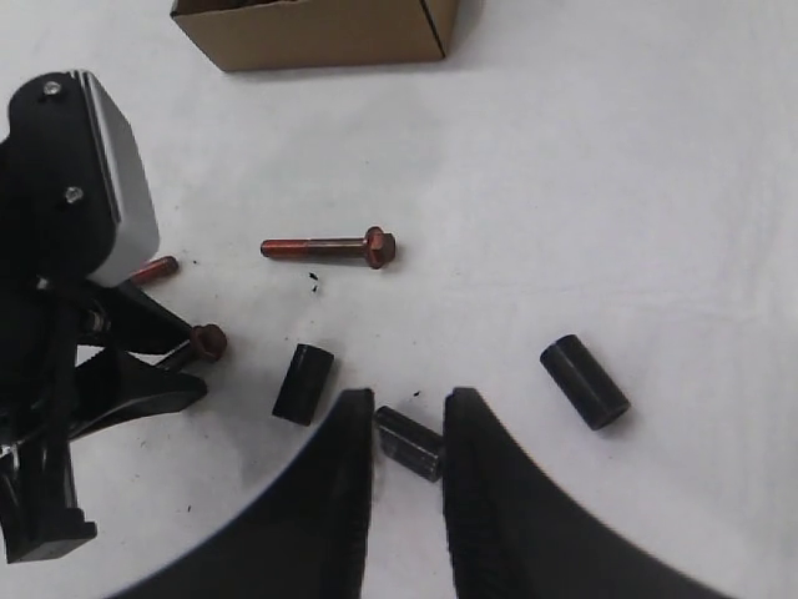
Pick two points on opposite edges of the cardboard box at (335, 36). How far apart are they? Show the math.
Real span ≈ 15.3 cm
Endpoints: (186, 36), (451, 36)
Span in pixels = 451 − 186 = 265 px
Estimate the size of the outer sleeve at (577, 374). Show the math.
Real span ≈ 3.6 cm
Endpoints: (553, 344), (614, 421)
Span in pixels = √((614 − 553)² + (421 − 344)²) = 98 px
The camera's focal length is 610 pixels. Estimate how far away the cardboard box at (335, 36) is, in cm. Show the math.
Distance from the camera = focal length × real span / span in pixels = 610 × 15.3 / 265 = 35.2 cm
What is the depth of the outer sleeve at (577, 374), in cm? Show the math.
Distance from the camera = focal length × real span / span in pixels = 610 × 3.6 / 98 = 22.4 cm
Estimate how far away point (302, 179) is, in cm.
32.7
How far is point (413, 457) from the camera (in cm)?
24.2
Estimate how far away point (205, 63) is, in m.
0.385
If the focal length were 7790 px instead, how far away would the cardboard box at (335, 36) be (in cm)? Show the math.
Distance from the camera = focal length × real span / span in pixels = 7790 × 15.3 / 265 = 449.8 cm
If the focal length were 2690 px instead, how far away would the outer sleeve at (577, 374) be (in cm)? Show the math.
Distance from the camera = focal length × real span / span in pixels = 2690 × 3.6 / 98 = 98.8 cm
